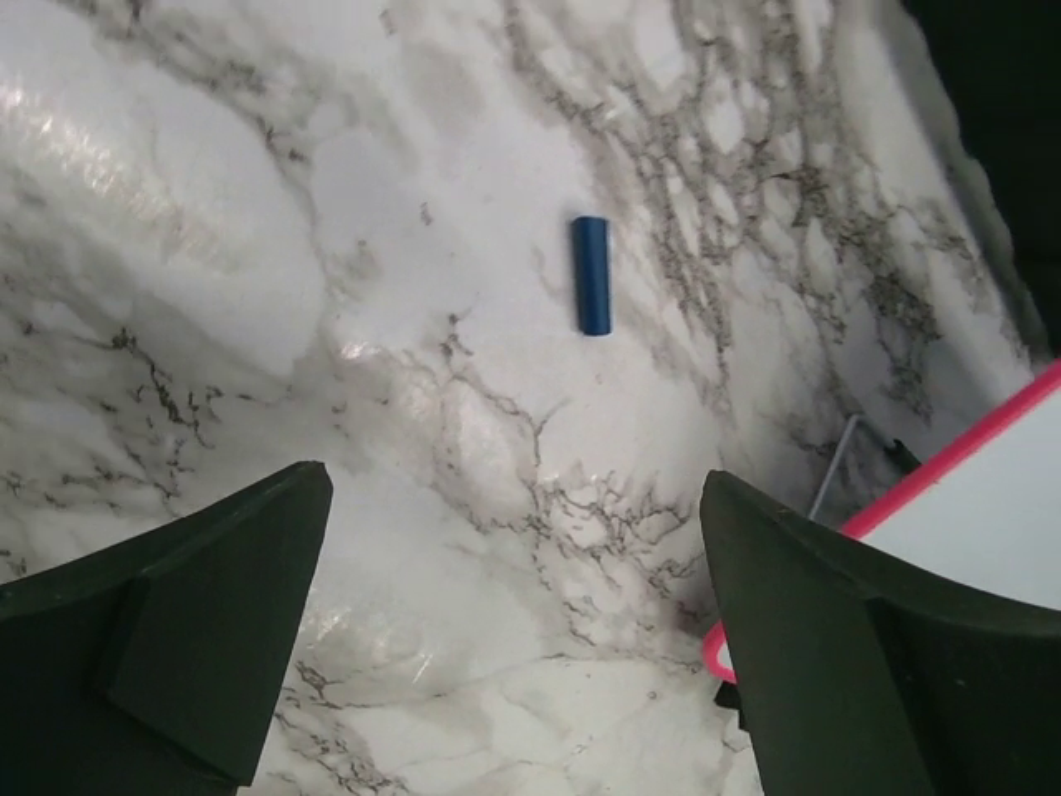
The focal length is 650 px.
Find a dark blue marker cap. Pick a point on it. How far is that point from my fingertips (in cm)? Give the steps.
Where the fingertips would meet: at (507, 487), depth ~ 14.9 cm
Dark blue marker cap: at (587, 228), depth ~ 22.5 cm
Ahead = object depth - fingertip depth = 22.5 - 14.9 = 7.6 cm
Right of the fingertips ~ 2.5 cm
Down from the fingertips ~ -8.0 cm
Distance = sqrt(ahead**2 + right**2 + down**2) = sqrt(7.6**2 + 2.5**2 + (-8.0)**2) = 11.3 cm
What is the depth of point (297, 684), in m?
0.203
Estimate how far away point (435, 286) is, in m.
0.207
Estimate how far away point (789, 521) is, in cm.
10.9
